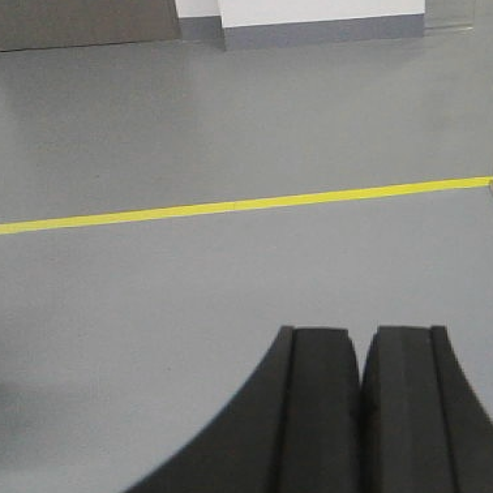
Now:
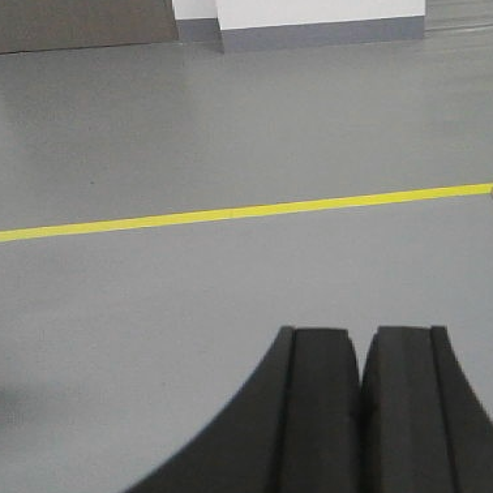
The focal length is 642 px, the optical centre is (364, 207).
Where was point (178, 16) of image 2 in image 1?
[181, 14]
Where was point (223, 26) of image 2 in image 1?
[226, 24]
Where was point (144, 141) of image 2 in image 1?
[147, 136]
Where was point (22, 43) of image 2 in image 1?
[27, 41]
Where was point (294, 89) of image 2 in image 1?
[295, 85]
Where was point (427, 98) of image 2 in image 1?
[426, 94]
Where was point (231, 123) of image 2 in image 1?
[233, 119]
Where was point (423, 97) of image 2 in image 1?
[422, 93]
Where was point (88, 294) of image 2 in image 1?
[94, 283]
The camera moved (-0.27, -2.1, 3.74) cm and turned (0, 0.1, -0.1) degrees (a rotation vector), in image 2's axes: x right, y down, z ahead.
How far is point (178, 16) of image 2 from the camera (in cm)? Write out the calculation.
Match in image 1: (181, 14)
Lens distortion: small
With the camera's turn undone = (181, 14) rotated by (0, -0.1, 0.1) degrees = (180, 14)
Shift in x = 180 - 178 = 2 px, too small to triangulate
Estimated depth ≈ 312.8 cm
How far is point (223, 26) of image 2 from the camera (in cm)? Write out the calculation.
Match in image 1: (226, 24)
Lens distortion: small
With the camera's turn undone = (226, 24) rotated by (0, -0.1, 0.1) degrees = (225, 24)
Shift in x = 225 - 223 = 2 px, too small to triangulate
Estimated depth ≈ 295.3 cm
